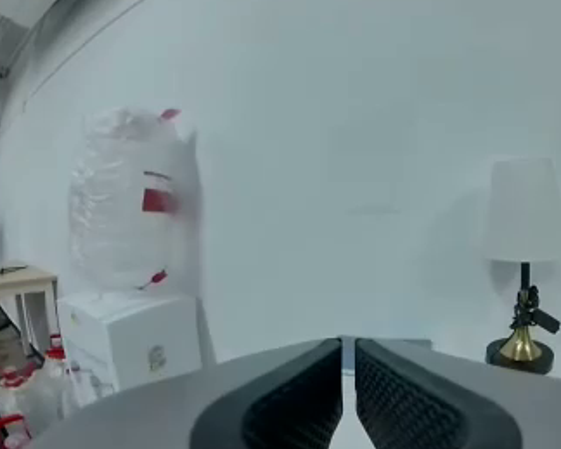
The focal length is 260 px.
Relative to the camera, the surface at (220, 71) sits at a depth of 782 mm.
Taking depth into account, the surface at (250, 243) and the surface at (293, 97) are 400 mm apart.
The z-distance from the camera to the surface at (390, 151) is 533 mm.
In this photo, of the surface at (250, 243) and the surface at (343, 309), the one closer to the camera is the surface at (343, 309).
The surface at (343, 309) and the surface at (390, 151) sit about 382 mm from each other.
